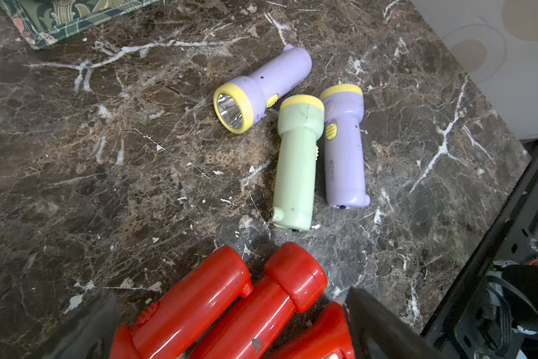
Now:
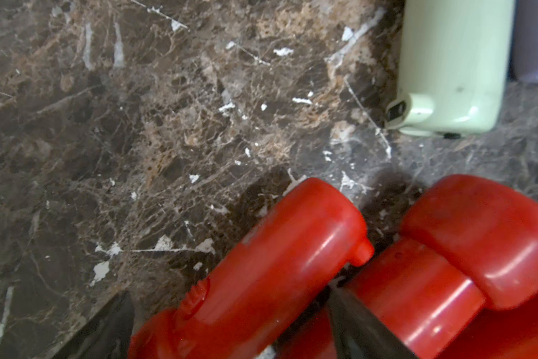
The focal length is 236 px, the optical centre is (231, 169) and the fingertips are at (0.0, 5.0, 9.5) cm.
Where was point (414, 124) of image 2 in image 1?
[276, 222]
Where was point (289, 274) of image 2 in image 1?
[206, 301]
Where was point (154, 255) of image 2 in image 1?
[118, 291]
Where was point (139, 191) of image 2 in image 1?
[116, 244]
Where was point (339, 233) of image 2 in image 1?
[235, 279]
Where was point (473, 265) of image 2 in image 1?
[289, 288]
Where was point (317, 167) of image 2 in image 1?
[231, 240]
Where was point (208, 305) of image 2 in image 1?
[157, 318]
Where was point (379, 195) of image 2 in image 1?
[263, 260]
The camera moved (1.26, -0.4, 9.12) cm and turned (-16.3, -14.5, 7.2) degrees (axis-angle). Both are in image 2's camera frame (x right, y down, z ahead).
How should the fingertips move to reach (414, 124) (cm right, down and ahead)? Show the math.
Same point in image 1: (276, 222)
Lens distortion: small
Corrected for the turn = (276, 222) rotated by (16.3, 14.5, -7.2) degrees = (344, 145)
Shift in x = 344 − 414 = -70 px
Pixels from centre = 344 − 231 = 113 px
Depth = (focal length × move right − pixels from centre × move ahead) ÷ shift = (236 × 1.26 − 113 × 9.12) ÷ (-70) = (297.36 − 1030.56) ÷ (-70) = -733.2 ÷ (-70) = 10.5 cm
Right of the camera = (x − centre x) × depth ÷ focal length = (414 − 231) × 10.5 ÷ 236 = 8.1 cm
Down from the camera = (y − centre y) × depth ÷ focal length = (124 − 169) × 10.5 ÷ 236 = -2.0 cm
Offset = (right, down, depth) − fingertips = (8.1, -2.0, 10.5) − (0.0, 5.0, 9.5) = (8.1, -7.0, 1.0) cm
Between the fingers? no
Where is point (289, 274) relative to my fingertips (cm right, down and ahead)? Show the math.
Same point in image 1: (206, 301)
Lens distortion: small, but non-square pixels can throw off triangulation
Estimated depth ≈ 9.3 cm
Right of the camera ≈ 2.3 cm
Down from the camera ≈ 3.9 cm
Offset = (right, down, depth) − fingertips = (2.3, 3.9, 9.3) − (0.0, 5.0, 9.5) = (2.3, -1.1, -0.2) cm
Between the fingers? maybe
